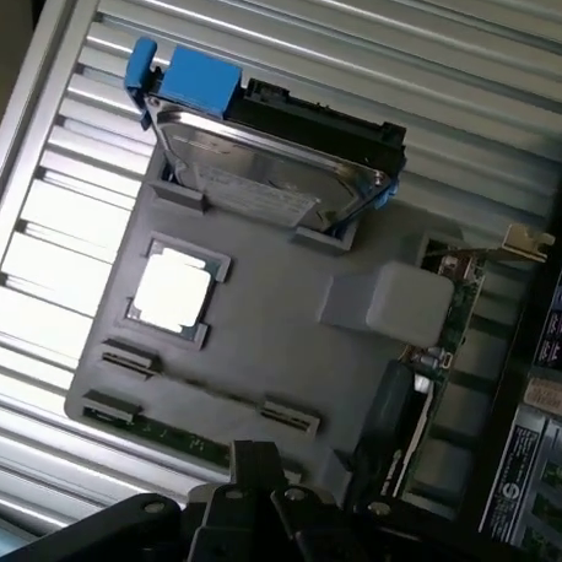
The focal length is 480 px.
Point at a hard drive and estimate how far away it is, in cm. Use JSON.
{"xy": [274, 157], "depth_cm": 18.8}
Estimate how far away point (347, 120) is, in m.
0.179
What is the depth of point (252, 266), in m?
0.325
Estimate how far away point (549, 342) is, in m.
0.298
